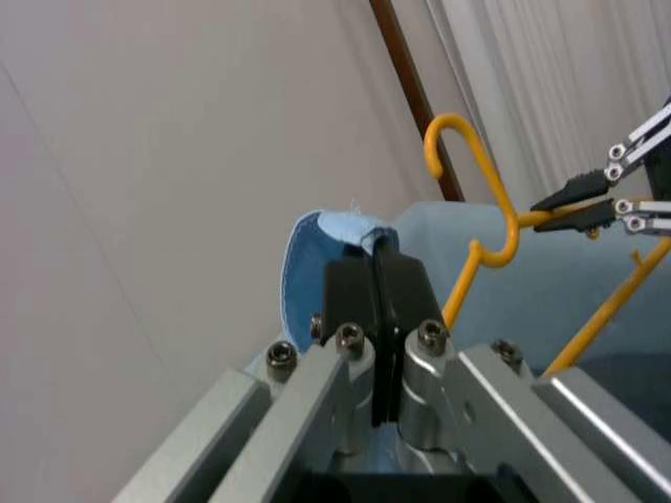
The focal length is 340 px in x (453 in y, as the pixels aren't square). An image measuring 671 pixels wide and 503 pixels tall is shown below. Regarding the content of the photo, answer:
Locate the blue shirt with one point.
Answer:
[314, 239]

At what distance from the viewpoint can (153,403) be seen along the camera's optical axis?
22.43 inches

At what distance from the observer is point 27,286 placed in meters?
0.491

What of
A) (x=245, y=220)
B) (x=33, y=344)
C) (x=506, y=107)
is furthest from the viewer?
(x=506, y=107)

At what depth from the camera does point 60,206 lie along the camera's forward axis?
522mm

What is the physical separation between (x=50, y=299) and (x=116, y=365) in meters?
0.119

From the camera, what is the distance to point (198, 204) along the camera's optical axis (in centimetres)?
64.7

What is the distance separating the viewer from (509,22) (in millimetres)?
943

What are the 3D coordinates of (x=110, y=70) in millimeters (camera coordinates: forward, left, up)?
(579, 379, 239)

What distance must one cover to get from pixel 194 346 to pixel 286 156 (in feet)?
1.180

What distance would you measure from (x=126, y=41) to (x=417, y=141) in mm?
766

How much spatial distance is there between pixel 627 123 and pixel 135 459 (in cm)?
125.7

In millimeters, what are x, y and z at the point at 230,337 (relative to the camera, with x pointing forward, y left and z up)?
(655, 194, -120)

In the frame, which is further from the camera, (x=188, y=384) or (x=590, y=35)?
(x=590, y=35)

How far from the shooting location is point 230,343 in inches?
25.76

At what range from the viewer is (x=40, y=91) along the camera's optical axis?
52.0 centimetres

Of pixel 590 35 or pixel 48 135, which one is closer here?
pixel 48 135

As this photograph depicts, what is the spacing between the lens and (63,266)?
518 millimetres
